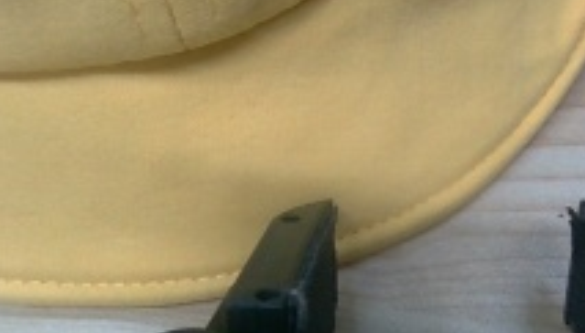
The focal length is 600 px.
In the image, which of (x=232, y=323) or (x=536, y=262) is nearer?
(x=232, y=323)

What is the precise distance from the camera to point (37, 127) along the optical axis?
10.7 centimetres

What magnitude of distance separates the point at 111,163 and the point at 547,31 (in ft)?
0.29

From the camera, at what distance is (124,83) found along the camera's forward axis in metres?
0.10

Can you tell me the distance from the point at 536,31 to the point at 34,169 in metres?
0.10

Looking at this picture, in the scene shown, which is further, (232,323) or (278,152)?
(278,152)

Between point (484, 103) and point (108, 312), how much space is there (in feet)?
0.27

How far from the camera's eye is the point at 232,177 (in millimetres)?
108

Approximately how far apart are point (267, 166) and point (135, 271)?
0.101ft

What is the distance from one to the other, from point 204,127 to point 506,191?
0.06 m

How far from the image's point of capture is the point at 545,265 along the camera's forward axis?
0.359 ft

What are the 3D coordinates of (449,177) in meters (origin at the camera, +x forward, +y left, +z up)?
(0.115, -0.031, -0.002)

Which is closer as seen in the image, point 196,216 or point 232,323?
point 232,323

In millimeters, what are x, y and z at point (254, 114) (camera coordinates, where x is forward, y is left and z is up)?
(107, 6, 9)

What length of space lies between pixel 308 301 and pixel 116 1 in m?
0.05

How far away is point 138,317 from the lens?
116 mm

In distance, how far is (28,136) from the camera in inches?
4.24

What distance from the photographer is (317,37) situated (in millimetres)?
105

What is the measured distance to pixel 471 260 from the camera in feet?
0.37

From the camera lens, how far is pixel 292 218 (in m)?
0.10

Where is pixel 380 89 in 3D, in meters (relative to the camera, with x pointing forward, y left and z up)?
(0.110, -0.016, 0.014)
